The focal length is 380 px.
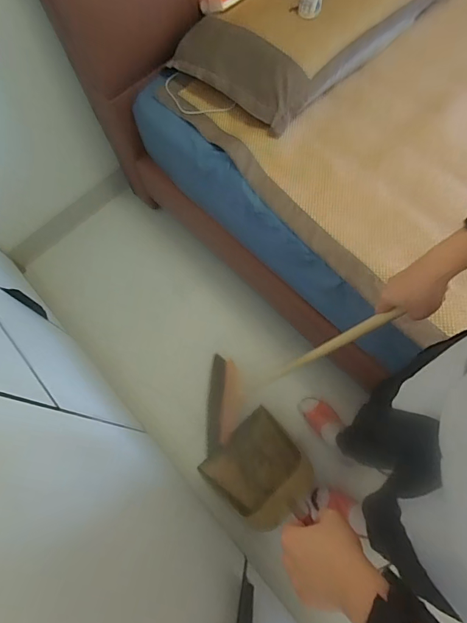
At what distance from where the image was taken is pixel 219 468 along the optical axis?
1.218 m

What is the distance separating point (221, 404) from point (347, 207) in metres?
0.702

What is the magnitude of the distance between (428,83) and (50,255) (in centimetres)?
136.3

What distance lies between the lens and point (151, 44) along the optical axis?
1005 mm

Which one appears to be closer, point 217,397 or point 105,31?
point 105,31

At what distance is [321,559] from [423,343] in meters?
0.507

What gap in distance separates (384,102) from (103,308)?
3.863 feet

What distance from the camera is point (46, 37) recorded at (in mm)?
1091

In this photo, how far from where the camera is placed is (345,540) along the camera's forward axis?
0.399m

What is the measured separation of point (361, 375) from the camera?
1.075 meters

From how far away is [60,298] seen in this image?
1483 mm

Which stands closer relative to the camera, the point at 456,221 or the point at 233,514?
the point at 456,221

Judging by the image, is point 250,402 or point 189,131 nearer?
point 189,131

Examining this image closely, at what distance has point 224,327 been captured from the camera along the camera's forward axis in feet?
5.056

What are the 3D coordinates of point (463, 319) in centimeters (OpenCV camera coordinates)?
(42.0, 1.4, 73.4)

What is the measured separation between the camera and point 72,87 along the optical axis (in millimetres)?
1231

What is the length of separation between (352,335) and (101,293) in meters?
1.155

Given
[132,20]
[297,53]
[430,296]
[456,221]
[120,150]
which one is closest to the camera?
[430,296]

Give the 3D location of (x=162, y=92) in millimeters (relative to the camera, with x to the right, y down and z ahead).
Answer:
(-193, -592, 1016)

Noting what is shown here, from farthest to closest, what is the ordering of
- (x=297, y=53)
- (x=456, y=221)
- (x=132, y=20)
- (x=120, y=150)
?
(x=120, y=150), (x=297, y=53), (x=132, y=20), (x=456, y=221)

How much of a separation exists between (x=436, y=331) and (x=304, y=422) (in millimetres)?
560

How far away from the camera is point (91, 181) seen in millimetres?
1496

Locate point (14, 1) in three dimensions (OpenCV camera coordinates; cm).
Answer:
(-60.6, -85.8, 100.6)
